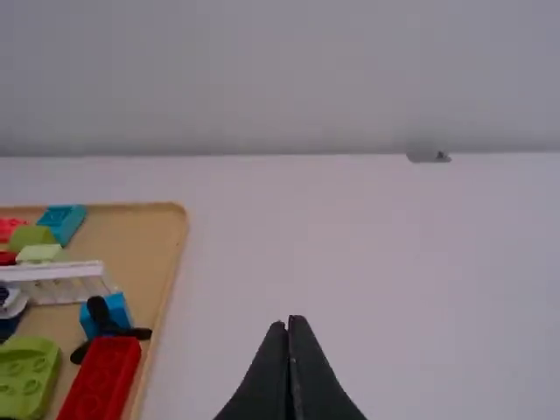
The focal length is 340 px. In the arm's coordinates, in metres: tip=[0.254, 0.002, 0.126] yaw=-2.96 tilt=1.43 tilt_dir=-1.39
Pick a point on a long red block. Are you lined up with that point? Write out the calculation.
Long red block: at (101, 377)
Spot straight below the gripper: below the picture
Offset right in the picture ≈ -0.128 m
Offset up in the picture ≈ 0.070 m
Picture right, in the arm's axes = (cos(yaw), sin(yaw)) = (cos(-2.96), sin(-2.96)) = (-0.984, -0.181)
Picture up, in the arm's axes = (-sin(yaw), cos(yaw)) = (0.181, -0.984)
Move = offset right × picture right + offset up × picture up = -0.128 × (-0.984, -0.181) + 0.070 × (0.181, -0.984) = (0.139, -0.046) m
Goal = tip + move = (0.254, 0.002) + (0.139, -0.046) = (0.393, -0.044) m
Length of the move = √(0.139² + (-0.046)²) = 0.146 m
Lined up (within 0.02 m)? 0.146 ≥ 0.02, so no
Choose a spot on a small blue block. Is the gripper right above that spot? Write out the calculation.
Small blue block: at (116, 310)
Spot straight below the gripper: below the picture
Offset right in the picture ≈ -0.133 m
Offset up in the picture ≈ 0.116 m
Picture right, in the arm's axes = (cos(yaw), sin(yaw)) = (cos(-2.96), sin(-2.96)) = (-0.984, -0.181)
Picture up, in the arm's axes = (-sin(yaw), cos(yaw)) = (0.181, -0.984)
Move = offset right × picture right + offset up × picture up = -0.133 × (-0.984, -0.181) + 0.116 × (0.181, -0.984) = (0.152, -0.090) m
Goal = tip + move = (0.254, 0.002) + (0.152, -0.090) = (0.406, -0.088) m
Length of the move = √(0.152² + (-0.090)²) = 0.177 m
Lined up (within 0.02 m)? 0.177 ≥ 0.02, so no
